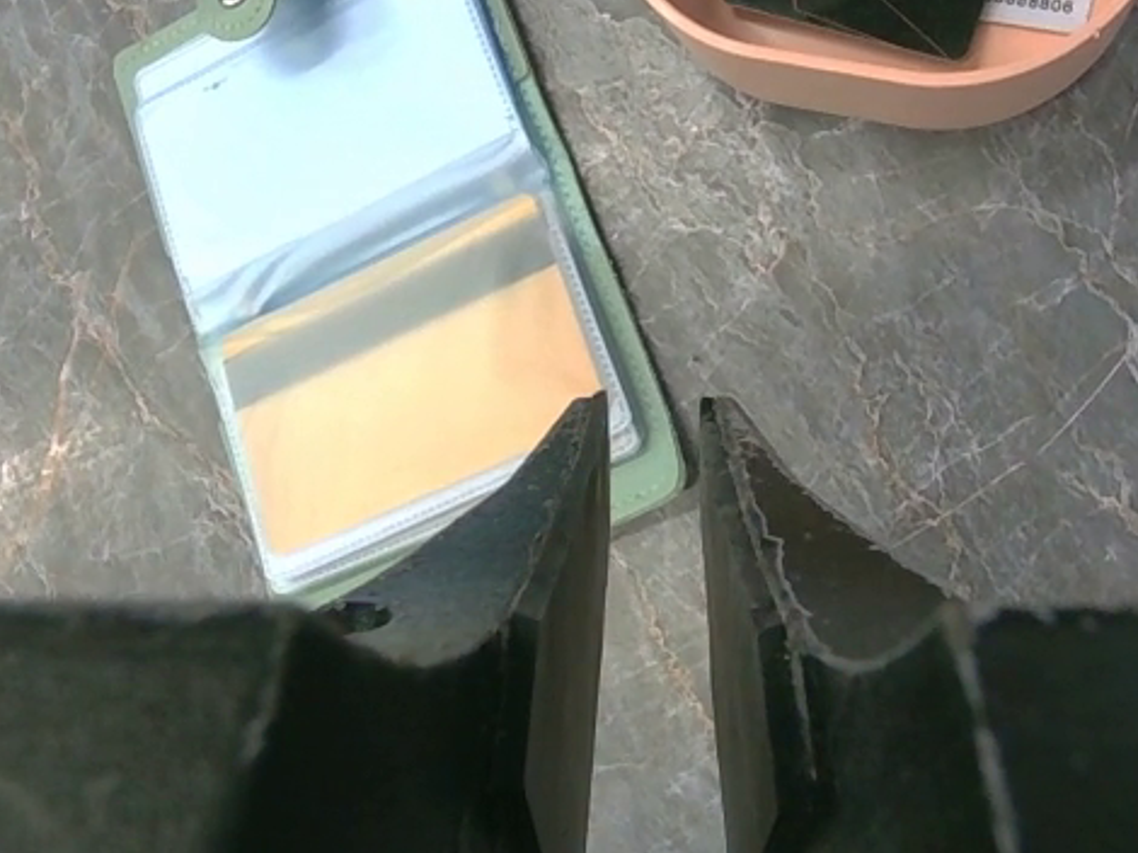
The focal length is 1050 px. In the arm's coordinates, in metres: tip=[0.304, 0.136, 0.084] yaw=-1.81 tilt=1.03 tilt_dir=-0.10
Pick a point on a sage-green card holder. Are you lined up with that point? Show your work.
Sage-green card holder: pixel (364, 187)
Going straight down, the gripper lands at: (734, 420)
Gap right in the picture ≈ -0.084 m
Gap up in the picture ≈ 0.054 m
Picture right, in the arm's axes = (cos(yaw), sin(yaw)) = (cos(-1.81), sin(-1.81)) = (-0.237, -0.972)
Picture up, in the arm's axes = (-sin(yaw), cos(yaw)) = (0.972, -0.237)
Move = gap right * picture right + gap up * picture up = -0.084 * (-0.237, -0.972) + 0.054 * (0.972, -0.237) = (0.072, 0.069) m
New position = tip + move = (0.304, 0.136) + (0.072, 0.069) = (0.376, 0.205) m
Length of the move = sqrt(0.072^2 + 0.069^2) = 0.100 m
Lined up (within 0.02 m)? 0.100 >= 0.02, so no
